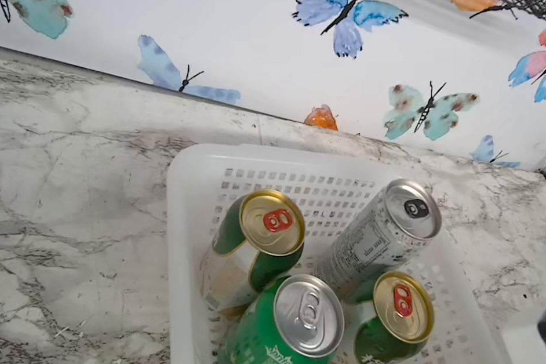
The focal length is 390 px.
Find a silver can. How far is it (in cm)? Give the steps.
Pixel: (395, 224)
Opposite edges: (356, 217), (401, 262)
Size in pixels = sqrt((401 - 356)^2 + (262 - 217)^2) = 64 px
Real size: about 5.1 cm
Distance = focal length * real size / size in pixels = 390 * 5.1 / 64 = 31.1 cm
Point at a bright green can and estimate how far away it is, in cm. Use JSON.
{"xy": [283, 340], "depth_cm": 24.7}
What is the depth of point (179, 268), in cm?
26.0
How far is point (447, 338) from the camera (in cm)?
35.1
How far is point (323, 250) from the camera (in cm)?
40.7
